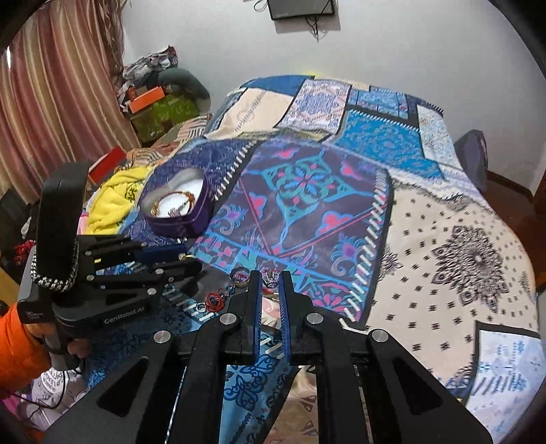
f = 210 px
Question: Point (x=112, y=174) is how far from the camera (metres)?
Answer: 0.963 metres

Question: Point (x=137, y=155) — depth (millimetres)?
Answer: 878 millimetres

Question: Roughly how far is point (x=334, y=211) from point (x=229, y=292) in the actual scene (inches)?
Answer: 5.3 inches

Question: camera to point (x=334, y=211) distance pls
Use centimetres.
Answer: 21.5 centimetres

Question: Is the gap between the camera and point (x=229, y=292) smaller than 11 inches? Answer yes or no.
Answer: Yes

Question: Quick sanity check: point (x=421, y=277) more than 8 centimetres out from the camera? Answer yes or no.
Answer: Yes

